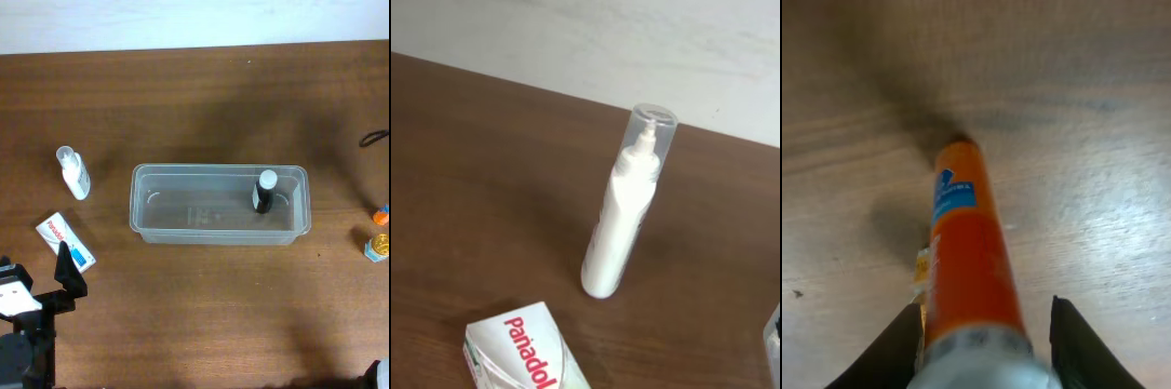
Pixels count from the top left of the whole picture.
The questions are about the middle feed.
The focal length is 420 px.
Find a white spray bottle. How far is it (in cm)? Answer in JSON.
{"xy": [620, 222], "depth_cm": 27.1}
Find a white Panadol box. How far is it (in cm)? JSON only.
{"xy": [521, 350], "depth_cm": 23.0}
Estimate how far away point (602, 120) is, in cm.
58.0
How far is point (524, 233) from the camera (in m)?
0.35
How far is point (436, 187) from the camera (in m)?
0.38
